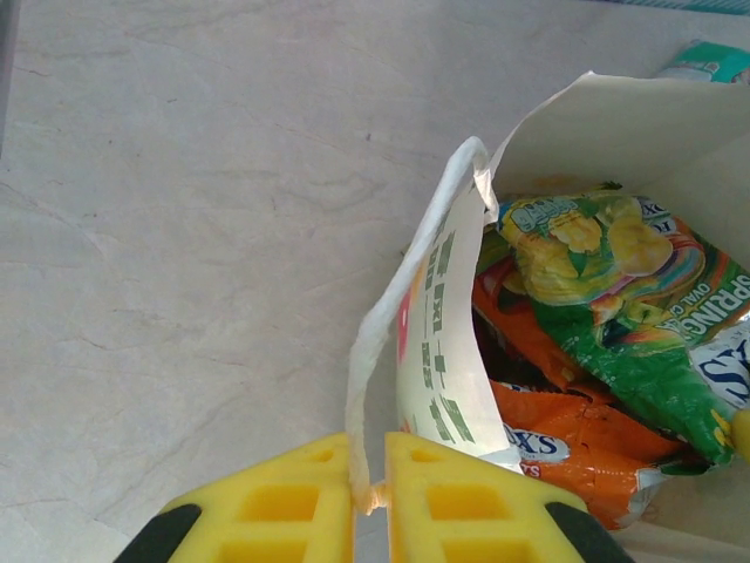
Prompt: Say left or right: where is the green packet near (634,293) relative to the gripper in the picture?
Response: right

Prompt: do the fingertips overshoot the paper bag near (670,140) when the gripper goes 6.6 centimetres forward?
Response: no

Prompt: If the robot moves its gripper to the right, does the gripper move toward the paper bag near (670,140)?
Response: yes

